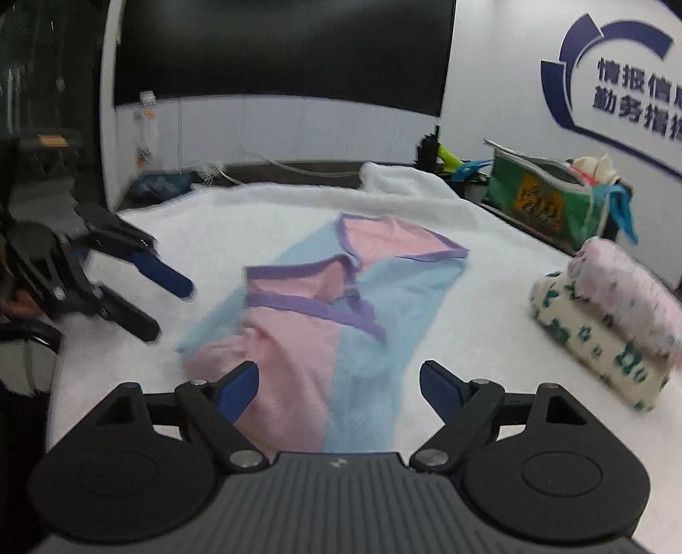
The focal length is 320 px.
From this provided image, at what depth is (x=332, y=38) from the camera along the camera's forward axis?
163.5 cm

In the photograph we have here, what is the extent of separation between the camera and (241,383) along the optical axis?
10.7 centimetres

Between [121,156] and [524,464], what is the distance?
84.47 inches

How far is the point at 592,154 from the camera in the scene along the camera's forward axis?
1672mm

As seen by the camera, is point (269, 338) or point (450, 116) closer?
point (269, 338)

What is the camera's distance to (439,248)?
41.8cm

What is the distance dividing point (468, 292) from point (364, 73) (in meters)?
2.162

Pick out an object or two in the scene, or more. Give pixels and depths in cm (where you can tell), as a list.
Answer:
- white towel-covered table [256, 213]: 46.7 cm
- garment [328, 306]

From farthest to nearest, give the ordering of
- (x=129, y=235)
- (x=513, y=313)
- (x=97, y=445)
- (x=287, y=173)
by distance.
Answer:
1. (x=287, y=173)
2. (x=513, y=313)
3. (x=129, y=235)
4. (x=97, y=445)

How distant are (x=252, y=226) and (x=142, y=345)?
0.825 ft

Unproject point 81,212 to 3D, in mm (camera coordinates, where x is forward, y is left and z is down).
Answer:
(199, 221, -65)

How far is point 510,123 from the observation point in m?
2.188

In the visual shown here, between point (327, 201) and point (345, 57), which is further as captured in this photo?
point (345, 57)

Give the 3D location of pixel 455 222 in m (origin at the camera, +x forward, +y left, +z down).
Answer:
(0.502, -0.193, -0.112)

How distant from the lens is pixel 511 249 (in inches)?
17.91

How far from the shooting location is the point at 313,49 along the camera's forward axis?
163.3 centimetres

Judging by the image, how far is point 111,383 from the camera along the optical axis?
177 millimetres

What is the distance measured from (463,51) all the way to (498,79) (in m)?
0.408
